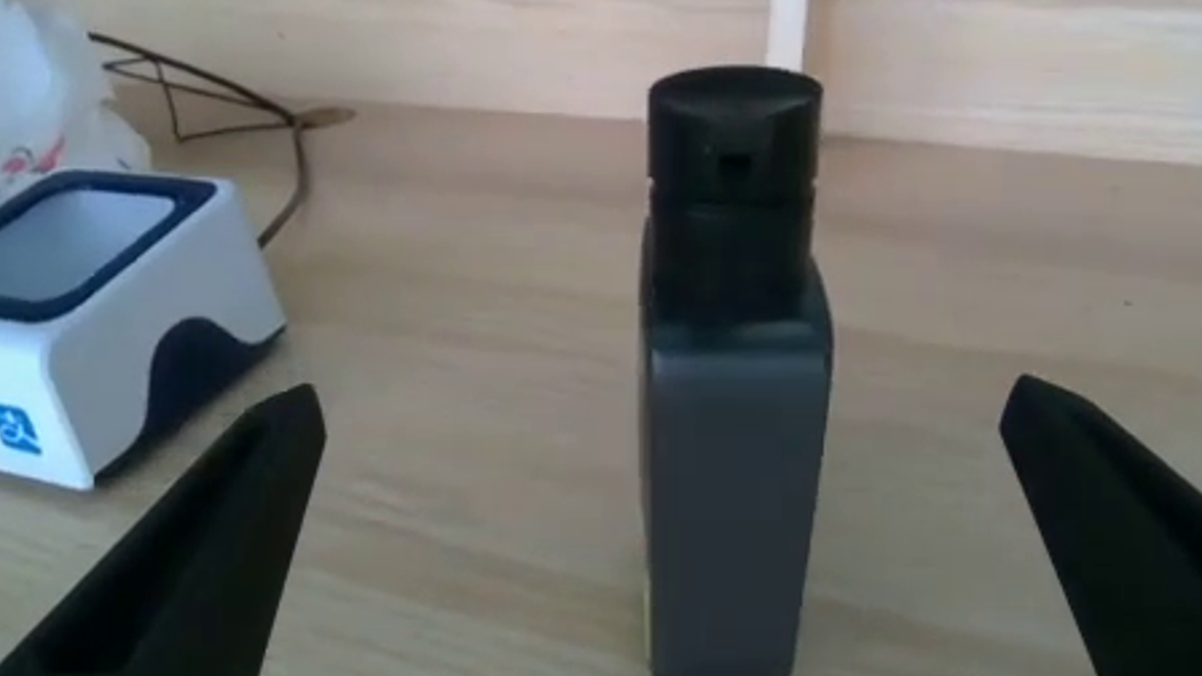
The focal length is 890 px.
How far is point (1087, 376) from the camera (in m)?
0.328
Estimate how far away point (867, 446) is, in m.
0.303
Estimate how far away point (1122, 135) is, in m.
0.465
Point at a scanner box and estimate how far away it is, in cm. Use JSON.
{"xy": [52, 339], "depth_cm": 27.3}
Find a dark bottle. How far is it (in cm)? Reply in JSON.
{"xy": [736, 336], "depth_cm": 15.7}
